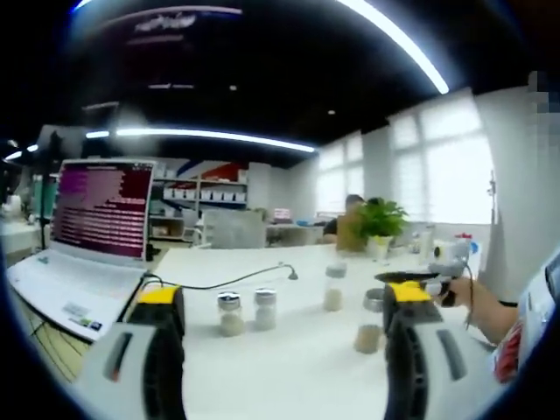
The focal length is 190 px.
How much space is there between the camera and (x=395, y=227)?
95.9 centimetres

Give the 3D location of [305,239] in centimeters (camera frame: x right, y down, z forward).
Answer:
(37.3, 55.7, 316.7)

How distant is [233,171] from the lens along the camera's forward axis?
5.33 metres

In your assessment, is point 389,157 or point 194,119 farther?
point 194,119

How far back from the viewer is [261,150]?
527.8cm

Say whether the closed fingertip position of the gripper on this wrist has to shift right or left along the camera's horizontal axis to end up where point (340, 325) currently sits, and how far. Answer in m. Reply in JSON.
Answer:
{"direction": "right", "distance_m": 0.133}

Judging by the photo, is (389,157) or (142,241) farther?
(389,157)

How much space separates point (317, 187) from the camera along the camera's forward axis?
181.99 inches

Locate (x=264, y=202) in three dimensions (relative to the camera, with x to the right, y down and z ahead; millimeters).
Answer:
(-610, -157, 5560)

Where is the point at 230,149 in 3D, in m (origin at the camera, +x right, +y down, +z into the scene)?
(-1.623, -1.755, 5.116)

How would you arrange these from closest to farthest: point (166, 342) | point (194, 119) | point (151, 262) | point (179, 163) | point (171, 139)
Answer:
point (166, 342)
point (151, 262)
point (194, 119)
point (171, 139)
point (179, 163)

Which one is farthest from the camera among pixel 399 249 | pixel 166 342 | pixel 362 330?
pixel 399 249

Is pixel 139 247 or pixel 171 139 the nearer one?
pixel 139 247

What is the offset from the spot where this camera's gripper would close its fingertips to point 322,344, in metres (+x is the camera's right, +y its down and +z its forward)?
(0.077, 0.218, 0.155)

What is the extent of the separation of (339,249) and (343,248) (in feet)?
0.09

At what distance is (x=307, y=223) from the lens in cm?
394.4

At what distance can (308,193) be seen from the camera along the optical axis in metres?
5.02

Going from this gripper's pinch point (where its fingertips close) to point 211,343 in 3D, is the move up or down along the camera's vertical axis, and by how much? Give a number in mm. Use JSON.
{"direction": "down", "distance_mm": 208}

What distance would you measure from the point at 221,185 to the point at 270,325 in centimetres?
513.9

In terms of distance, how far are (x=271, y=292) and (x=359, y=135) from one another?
3.64 m

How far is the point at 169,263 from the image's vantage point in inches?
26.42

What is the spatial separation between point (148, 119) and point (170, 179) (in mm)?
2140

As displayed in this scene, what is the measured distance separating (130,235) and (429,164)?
2.93m

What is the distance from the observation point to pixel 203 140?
14.525 ft

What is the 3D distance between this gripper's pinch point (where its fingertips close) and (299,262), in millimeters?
817

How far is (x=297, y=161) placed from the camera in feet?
18.45

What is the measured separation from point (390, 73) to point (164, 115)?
3.85m
